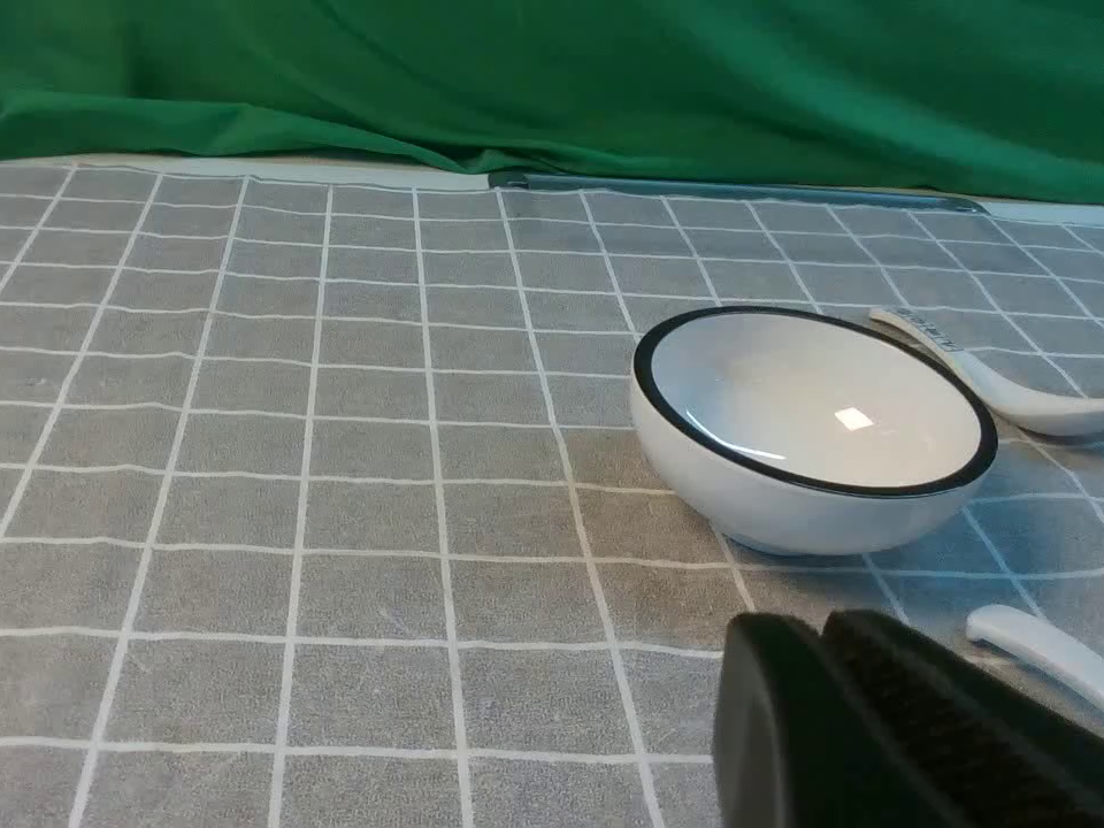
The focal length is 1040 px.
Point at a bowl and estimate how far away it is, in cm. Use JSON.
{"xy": [819, 438], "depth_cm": 37.5}
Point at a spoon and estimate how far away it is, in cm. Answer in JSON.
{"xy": [1053, 415], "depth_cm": 41.9}
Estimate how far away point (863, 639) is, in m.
0.107
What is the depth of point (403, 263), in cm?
52.3
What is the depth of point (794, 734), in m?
0.093
